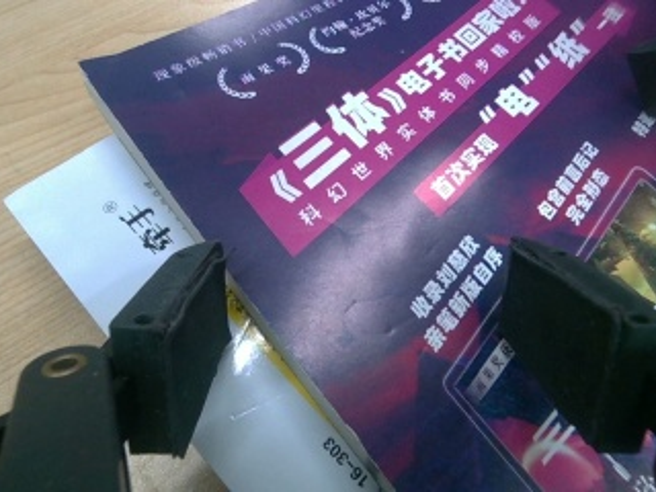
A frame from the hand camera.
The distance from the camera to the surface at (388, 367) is 3.8 in.
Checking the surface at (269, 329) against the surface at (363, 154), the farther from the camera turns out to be the surface at (363, 154).
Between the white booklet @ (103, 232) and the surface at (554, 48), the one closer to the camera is the white booklet @ (103, 232).
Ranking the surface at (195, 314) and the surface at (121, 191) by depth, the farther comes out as the surface at (121, 191).
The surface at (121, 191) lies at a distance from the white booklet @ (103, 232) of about 0.5 in.
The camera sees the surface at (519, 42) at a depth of 5.7 in.
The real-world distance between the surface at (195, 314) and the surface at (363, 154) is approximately 2.6 in.
